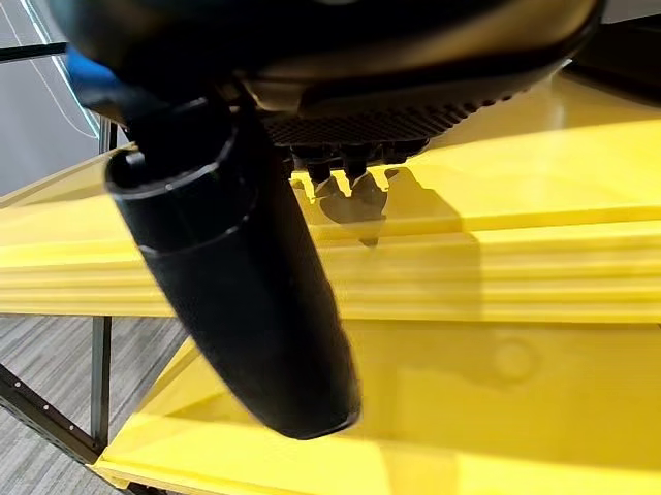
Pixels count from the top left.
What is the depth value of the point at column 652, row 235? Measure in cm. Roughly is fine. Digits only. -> 11
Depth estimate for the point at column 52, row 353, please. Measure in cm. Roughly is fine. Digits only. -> 115
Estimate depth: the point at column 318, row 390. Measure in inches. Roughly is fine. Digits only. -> 3
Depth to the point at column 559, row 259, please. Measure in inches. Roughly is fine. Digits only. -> 5
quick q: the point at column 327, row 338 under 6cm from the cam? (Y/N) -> N
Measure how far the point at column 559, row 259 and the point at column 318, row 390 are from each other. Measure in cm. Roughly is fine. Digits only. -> 10
